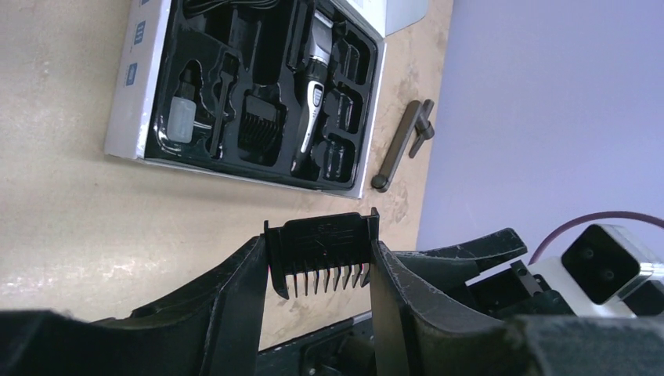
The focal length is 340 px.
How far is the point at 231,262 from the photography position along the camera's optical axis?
0.110 metres

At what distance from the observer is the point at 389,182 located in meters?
0.556

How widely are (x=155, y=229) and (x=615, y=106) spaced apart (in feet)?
2.386

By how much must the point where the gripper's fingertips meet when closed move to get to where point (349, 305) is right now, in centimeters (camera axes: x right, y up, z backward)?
(2.8, -16.6, -41.2)

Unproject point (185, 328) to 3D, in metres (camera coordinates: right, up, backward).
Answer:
(-0.028, -0.025, -0.061)

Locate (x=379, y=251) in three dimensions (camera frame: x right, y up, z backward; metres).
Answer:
(0.015, -0.022, -0.123)

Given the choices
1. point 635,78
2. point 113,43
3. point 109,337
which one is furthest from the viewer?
point 635,78

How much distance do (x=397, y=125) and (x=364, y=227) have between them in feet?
1.622

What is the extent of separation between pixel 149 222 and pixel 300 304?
241 millimetres

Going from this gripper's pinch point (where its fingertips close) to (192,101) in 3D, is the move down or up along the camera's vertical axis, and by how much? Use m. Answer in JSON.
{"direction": "up", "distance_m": 0.091}

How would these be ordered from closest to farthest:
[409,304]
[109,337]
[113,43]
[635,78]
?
1. [109,337]
2. [409,304]
3. [113,43]
4. [635,78]

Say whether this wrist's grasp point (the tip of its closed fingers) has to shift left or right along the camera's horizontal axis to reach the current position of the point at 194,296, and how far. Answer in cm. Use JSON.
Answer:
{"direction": "left", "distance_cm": 2.7}

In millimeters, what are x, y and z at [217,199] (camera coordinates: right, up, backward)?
(-121, -8, -337)

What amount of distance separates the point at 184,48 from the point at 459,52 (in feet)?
2.229

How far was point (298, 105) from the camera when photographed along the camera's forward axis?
337mm

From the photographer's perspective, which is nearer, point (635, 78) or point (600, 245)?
point (600, 245)

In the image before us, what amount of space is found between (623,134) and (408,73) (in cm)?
38.3

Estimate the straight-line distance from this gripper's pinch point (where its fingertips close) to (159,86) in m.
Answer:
0.168

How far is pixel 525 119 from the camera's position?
2.182 feet

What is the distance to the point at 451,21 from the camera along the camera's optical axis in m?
0.769

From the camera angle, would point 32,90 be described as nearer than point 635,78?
Yes

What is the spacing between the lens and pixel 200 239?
32.8cm

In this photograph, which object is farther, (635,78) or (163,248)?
(635,78)

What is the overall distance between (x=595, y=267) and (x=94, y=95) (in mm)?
372

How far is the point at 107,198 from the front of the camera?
260 millimetres

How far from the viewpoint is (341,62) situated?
1.273 feet

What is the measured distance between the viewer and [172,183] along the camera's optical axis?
29.9 cm
